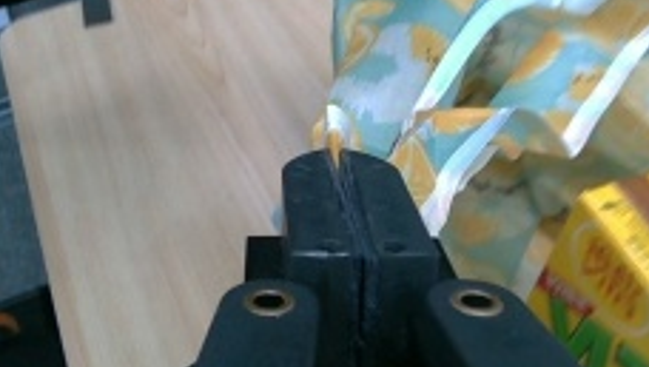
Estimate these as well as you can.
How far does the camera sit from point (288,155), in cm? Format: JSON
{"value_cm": 34.1}
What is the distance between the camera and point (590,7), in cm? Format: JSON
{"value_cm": 23.6}
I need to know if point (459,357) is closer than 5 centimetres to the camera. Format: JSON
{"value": false}
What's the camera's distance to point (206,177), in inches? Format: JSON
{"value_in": 13.1}
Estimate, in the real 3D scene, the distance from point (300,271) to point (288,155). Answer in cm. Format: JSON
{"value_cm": 26.3}
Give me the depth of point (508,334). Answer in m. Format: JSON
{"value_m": 0.066}
